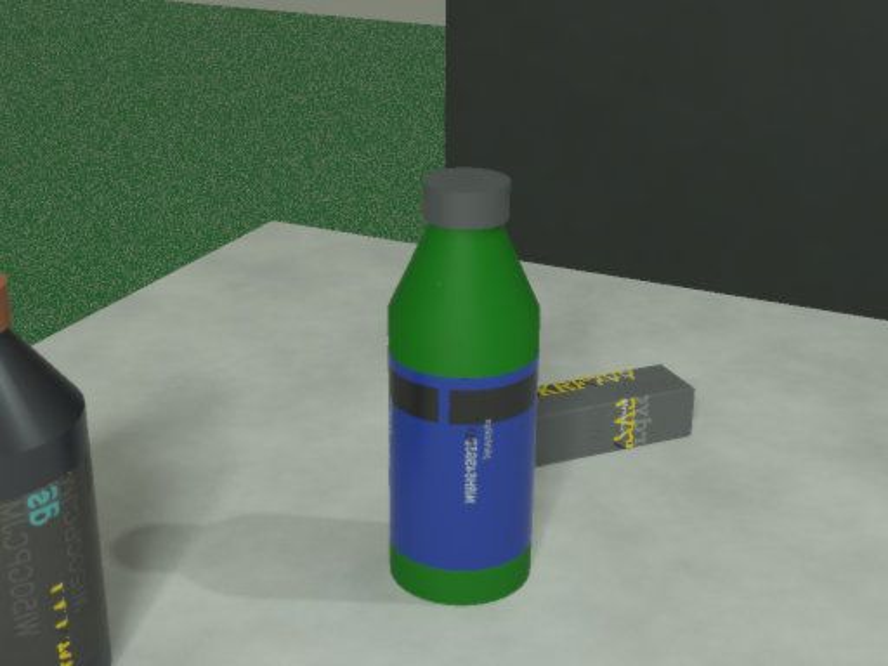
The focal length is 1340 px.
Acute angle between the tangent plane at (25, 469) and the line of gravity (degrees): 0 deg
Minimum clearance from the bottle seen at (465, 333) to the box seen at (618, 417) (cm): 5.2 cm
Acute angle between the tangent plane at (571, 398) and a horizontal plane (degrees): 0 deg
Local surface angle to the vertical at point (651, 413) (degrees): 0 deg
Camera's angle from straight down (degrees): 67 deg
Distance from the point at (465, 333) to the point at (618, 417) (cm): 16.6 cm
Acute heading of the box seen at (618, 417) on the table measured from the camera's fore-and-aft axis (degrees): 67 deg
